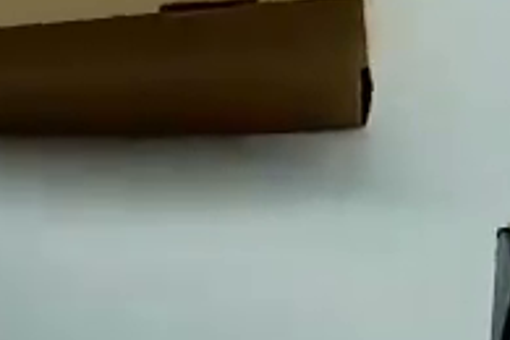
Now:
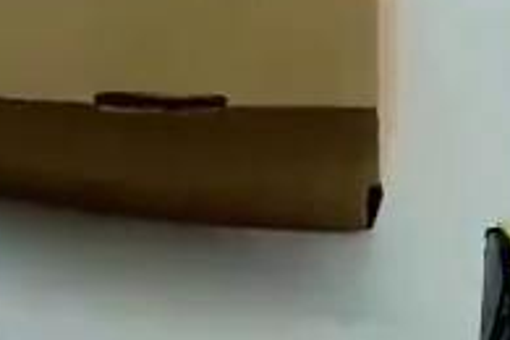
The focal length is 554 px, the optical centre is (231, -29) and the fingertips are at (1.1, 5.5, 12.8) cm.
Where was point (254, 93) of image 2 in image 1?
out of view
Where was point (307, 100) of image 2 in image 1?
out of view
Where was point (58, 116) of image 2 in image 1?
[94, 37]
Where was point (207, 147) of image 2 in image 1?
[223, 50]
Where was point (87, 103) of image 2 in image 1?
[148, 13]
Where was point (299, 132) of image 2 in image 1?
[301, 23]
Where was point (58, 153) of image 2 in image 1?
[90, 81]
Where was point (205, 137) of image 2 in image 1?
[221, 39]
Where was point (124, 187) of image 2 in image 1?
[148, 106]
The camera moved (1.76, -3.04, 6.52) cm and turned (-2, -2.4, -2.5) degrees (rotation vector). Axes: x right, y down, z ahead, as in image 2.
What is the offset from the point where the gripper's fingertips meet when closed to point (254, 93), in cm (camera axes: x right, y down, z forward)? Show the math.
Match in image 1: out of view, so can't triangulate
Estimated depth ≈ 14.7 cm
Right of the camera = (x − centre x) × depth ÷ focal length = (254 − 231) × 14.7 ÷ 554 = 0.6 cm
Down from the camera = (y − centre y) × depth ÷ focal length = (93 − (-29)) × 14.7 ÷ 554 = 3.2 cm
From the fingertips = (right, down, depth) − fingertips = (0.6, 3.2, 14.7) − (1.1, 5.5, 12.8) = (-0.5, -2.3, 1.9) cm
If I closed now, would that point be between the fingertips? no
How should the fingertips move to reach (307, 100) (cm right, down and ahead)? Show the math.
Match in image 1: out of view, so can't triangulate
Estimated depth ≈ 14.1 cm
Right of the camera = (x − centre x) × depth ÷ focal length = (307 − 231) × 14.1 ÷ 554 = 1.9 cm
Down from the camera = (y − centre y) × depth ÷ focal length = (100 − (-29)) × 14.1 ÷ 554 = 3.3 cm
From the fingertips = (right, down, depth) − fingertips = (1.9, 3.3, 14.1) − (1.1, 5.5, 12.8) = (0.8, -2.2, 1.3) cm
If I closed now, would that point be between the fingertips? no
